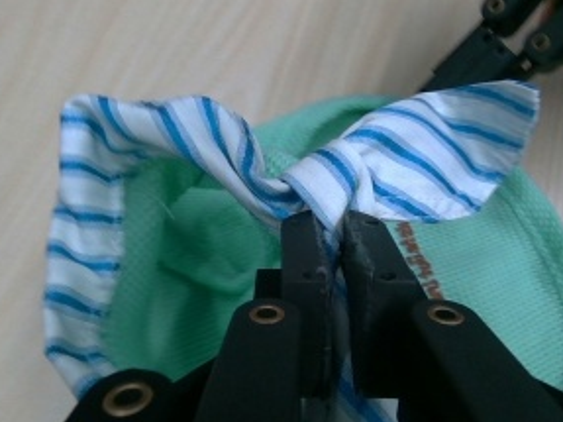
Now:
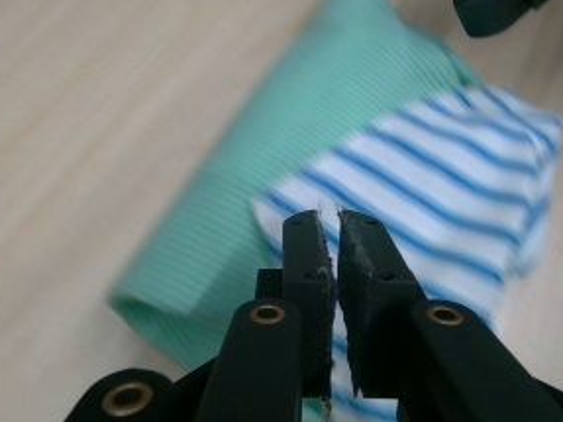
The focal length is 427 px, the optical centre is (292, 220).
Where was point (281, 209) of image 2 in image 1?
hidden
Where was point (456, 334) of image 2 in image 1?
on the gripper
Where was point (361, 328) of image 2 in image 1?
on the gripper
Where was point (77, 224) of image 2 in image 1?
out of view
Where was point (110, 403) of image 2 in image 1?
on the gripper
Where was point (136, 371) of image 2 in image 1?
on the gripper
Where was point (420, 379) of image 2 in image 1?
on the gripper
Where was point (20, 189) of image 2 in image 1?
out of view
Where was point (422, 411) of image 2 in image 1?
on the gripper
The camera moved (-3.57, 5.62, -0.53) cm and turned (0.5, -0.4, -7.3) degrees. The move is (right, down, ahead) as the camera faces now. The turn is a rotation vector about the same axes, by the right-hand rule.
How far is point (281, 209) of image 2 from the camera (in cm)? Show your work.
Match in image 1: hidden, so can't triangulate
Depth by eye ≈ 14.7 cm
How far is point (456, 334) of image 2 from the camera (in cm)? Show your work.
Match in image 1: it moves with the camera, so can't triangulate
Depth by eye ≈ 6.5 cm
